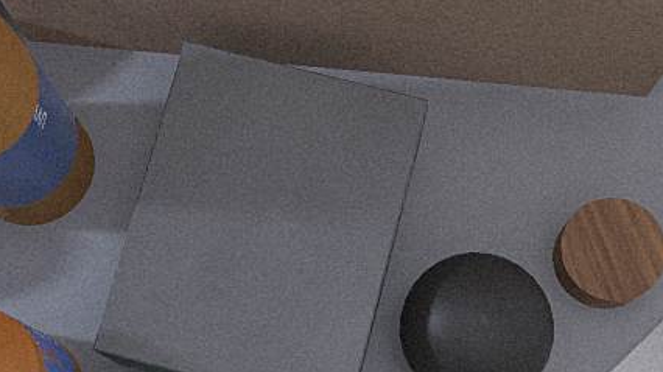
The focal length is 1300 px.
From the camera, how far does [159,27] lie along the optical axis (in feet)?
1.95

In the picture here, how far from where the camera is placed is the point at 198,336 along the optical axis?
531mm

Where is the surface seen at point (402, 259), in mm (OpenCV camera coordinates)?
(33, 34, 607)

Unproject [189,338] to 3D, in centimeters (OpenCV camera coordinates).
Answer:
(-5.9, 6.3, 53.1)

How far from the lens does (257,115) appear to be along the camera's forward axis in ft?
1.81

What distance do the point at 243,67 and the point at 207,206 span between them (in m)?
0.06

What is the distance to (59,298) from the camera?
1.983 feet

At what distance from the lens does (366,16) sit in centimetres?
55.6

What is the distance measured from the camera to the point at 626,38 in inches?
21.68

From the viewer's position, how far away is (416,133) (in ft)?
1.80

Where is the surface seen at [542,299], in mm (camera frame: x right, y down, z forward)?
(89, 48, 550)

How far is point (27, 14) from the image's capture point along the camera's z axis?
59.7cm

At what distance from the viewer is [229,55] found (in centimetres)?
55.9
